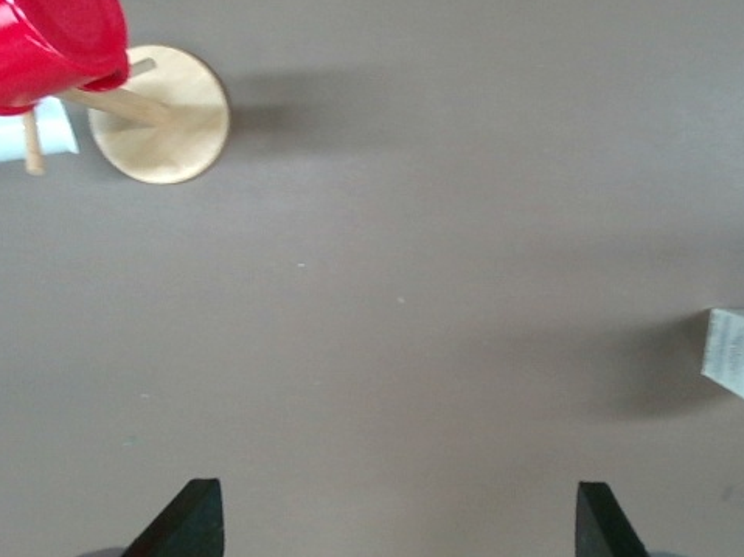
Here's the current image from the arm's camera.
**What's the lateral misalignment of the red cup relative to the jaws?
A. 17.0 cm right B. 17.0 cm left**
B

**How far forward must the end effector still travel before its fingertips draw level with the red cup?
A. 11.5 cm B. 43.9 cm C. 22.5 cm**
A

